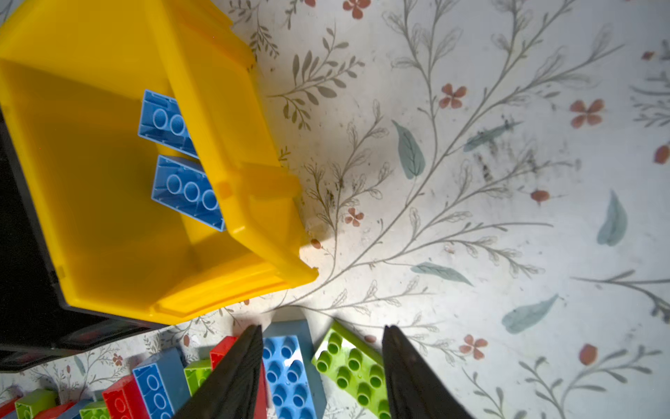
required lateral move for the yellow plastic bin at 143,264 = left
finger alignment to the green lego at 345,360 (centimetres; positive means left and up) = [-1.3, -7.3]
